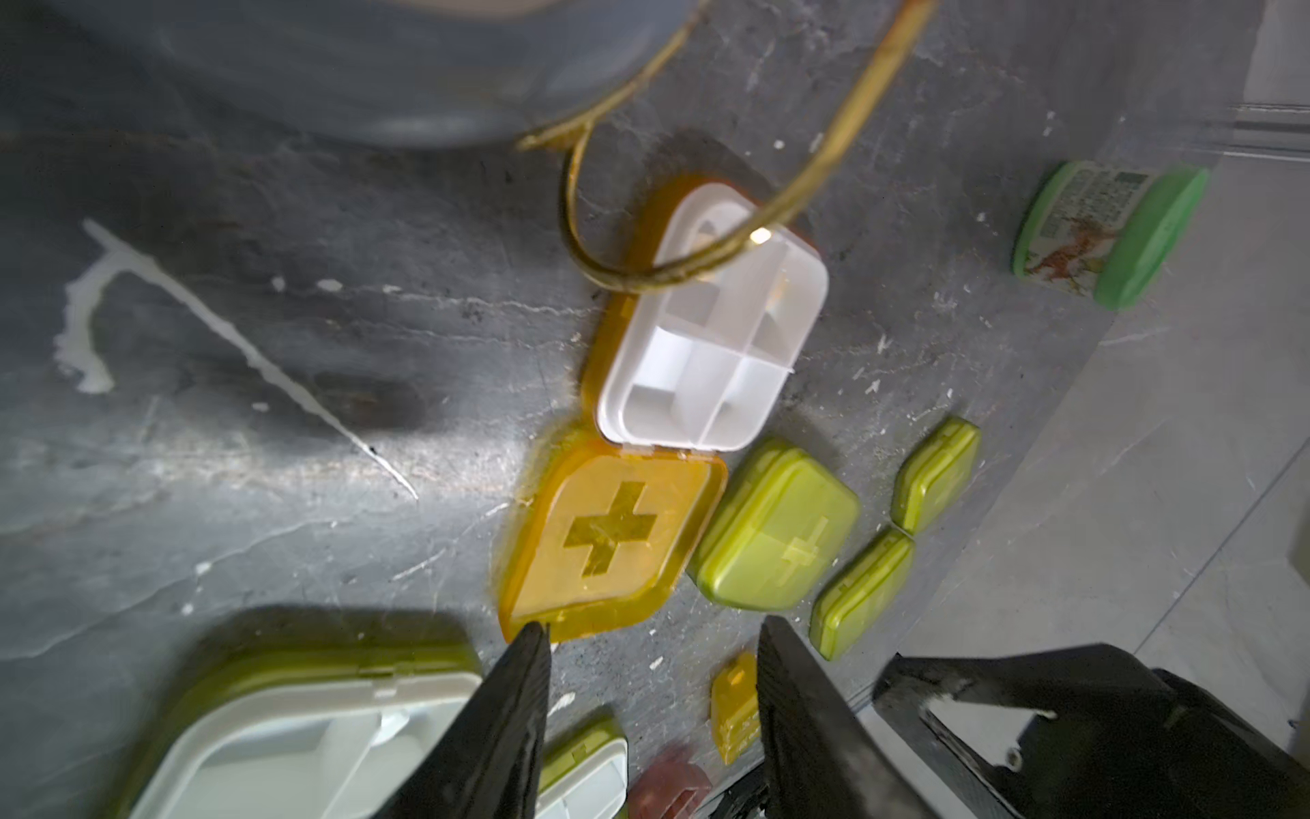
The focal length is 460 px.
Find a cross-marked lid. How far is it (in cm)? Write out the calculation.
Pixel: (789, 513)
Edge pixels: (737, 606), (815, 460)
Size in the image = √((815 - 737)² + (606 - 460)²) = 166 px
Real size ≈ 6.9 cm
Depth = focal length · real size / size in the image = 460 · 6.9 / 166 = 19.1 cm
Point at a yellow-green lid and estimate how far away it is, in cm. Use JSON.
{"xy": [935, 476], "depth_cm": 30.0}
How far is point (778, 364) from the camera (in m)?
0.141
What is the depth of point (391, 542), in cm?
11.1
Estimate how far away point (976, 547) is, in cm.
64.2
